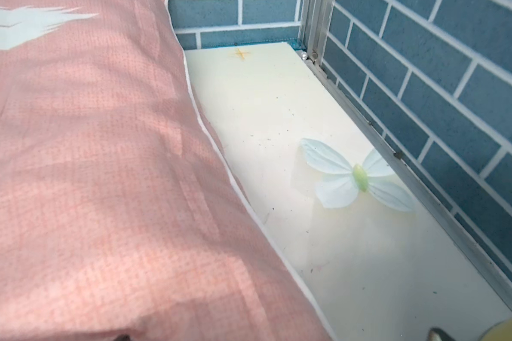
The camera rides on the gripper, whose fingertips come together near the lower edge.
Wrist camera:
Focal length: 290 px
Horizontally speaking, is the pink fabric at x=54, y=225 right of the tool tip? Answer yes or no.
No.

Fingertips to the pale butterfly at x=346, y=180, what's the distance? Measure in centimeters.
Around 20.1 centimeters.

Does the TCP fall short of the pink fabric at x=54, y=225 after 5 centimeters along its heading? Answer yes or no.
No.

Gripper-frame vertical error to the pink fabric at x=54, y=225? Measure in centimeters.
2.2 centimeters up.

